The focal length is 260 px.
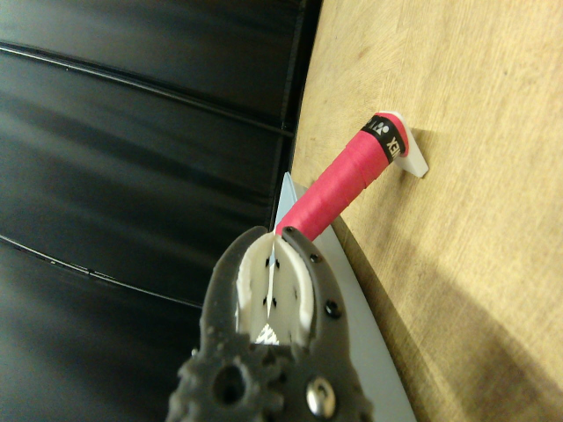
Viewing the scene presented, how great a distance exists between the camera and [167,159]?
2.559ft

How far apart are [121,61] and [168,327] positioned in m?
0.78

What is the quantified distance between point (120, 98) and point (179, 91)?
16.6 centimetres

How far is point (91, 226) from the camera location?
2.529 feet

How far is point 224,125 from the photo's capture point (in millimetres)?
787

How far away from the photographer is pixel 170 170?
0.78 m

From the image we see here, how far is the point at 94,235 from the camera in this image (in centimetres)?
77.2

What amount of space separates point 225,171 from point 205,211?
13.4 cm

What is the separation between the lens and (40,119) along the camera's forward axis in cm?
75.5

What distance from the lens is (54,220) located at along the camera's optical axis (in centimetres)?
76.9

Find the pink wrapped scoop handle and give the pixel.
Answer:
(347, 172)

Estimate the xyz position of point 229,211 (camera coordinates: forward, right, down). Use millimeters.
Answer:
(805, -122, 74)

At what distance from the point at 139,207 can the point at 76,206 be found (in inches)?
7.12

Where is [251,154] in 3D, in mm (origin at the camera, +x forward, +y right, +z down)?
(801, -54, -100)

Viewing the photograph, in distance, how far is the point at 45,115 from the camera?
755mm
